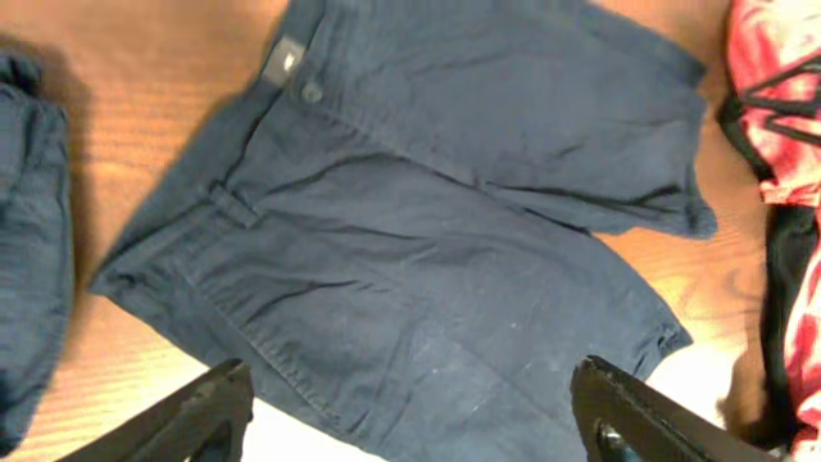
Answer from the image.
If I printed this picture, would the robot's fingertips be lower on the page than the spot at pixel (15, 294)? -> Yes
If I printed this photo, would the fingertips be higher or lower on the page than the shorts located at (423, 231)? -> Lower
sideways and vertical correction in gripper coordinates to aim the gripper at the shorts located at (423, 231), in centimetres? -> Right by 0.9 cm / down by 9.7 cm
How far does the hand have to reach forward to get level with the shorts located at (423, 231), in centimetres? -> About 27.4 cm
